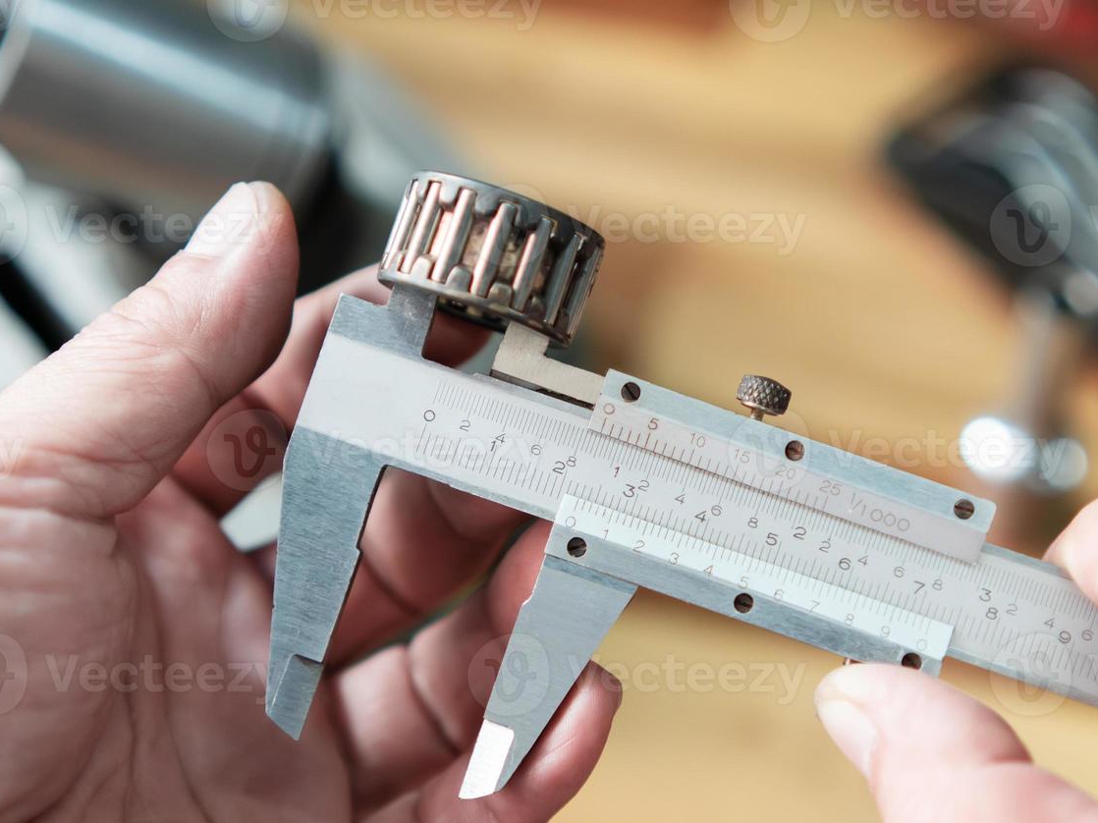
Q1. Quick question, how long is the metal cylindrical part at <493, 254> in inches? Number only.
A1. 1.0

